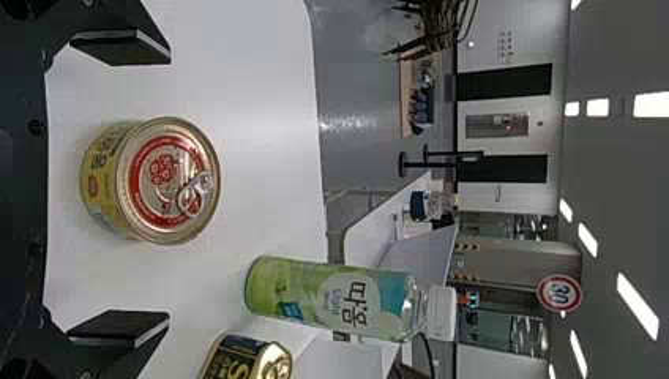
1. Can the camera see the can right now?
yes
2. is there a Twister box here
no
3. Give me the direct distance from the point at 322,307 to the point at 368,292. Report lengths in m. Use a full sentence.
Going straight from the point at 322,307 to the point at 368,292 covers 0.040 meters.
